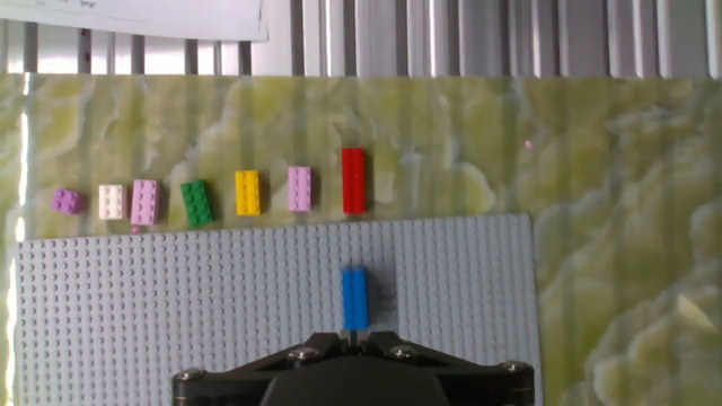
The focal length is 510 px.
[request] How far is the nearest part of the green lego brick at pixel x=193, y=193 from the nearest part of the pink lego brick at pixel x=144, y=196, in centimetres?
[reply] 1.7 cm
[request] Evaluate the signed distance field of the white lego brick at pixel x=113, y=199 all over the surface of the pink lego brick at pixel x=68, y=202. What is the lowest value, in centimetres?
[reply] 1.3 cm
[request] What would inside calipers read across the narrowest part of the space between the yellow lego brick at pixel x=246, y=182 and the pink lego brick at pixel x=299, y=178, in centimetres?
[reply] 2.1 cm
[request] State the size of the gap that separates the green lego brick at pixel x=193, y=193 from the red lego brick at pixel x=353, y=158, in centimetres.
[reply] 9.4 cm
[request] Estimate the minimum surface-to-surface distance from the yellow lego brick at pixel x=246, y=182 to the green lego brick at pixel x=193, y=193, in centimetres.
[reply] 1.8 cm
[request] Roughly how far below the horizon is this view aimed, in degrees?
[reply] 88°
